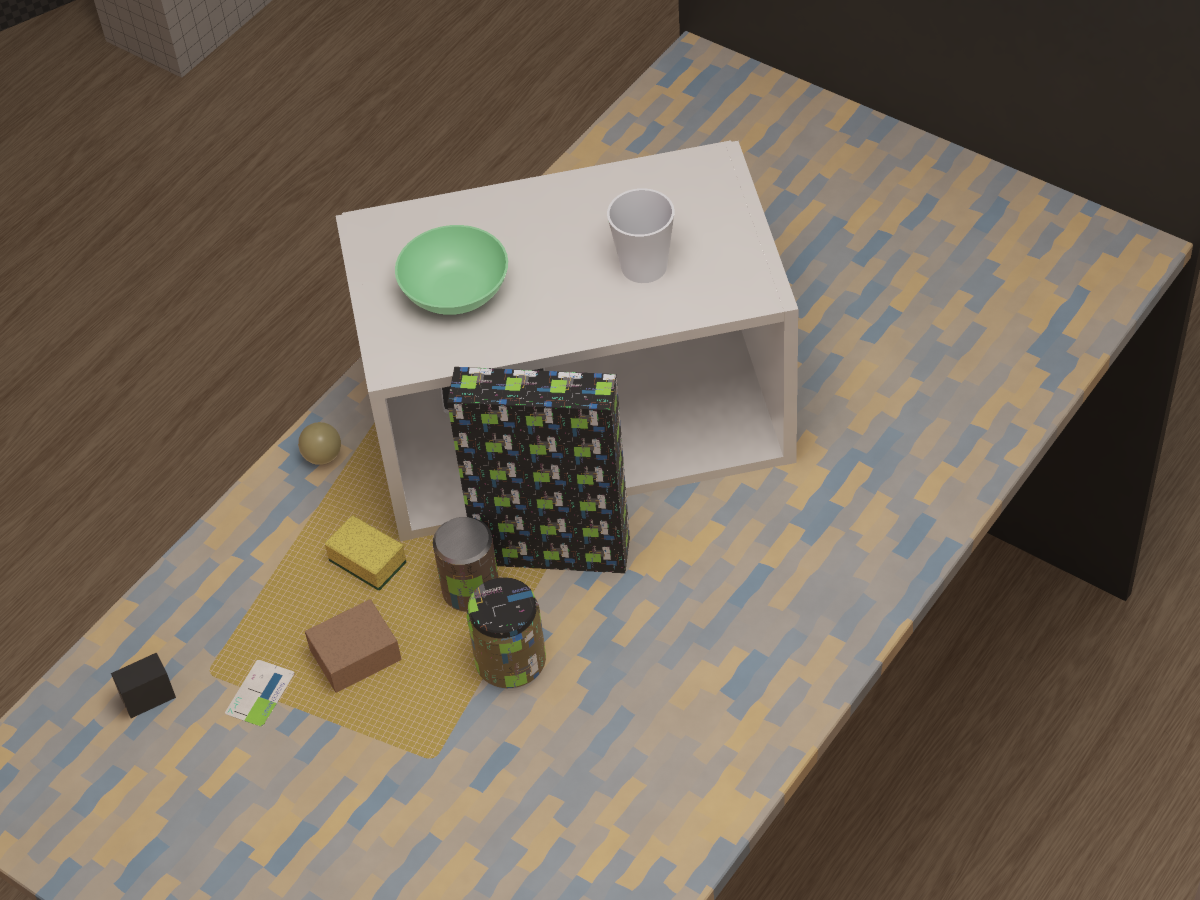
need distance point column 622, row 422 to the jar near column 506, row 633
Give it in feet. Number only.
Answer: 1.4
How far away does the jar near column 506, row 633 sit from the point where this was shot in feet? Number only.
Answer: 8.9
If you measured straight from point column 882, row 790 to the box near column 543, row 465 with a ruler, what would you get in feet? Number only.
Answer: 3.9
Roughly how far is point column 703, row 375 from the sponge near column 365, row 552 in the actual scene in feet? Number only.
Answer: 1.7
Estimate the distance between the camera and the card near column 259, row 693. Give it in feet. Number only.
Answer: 9.2
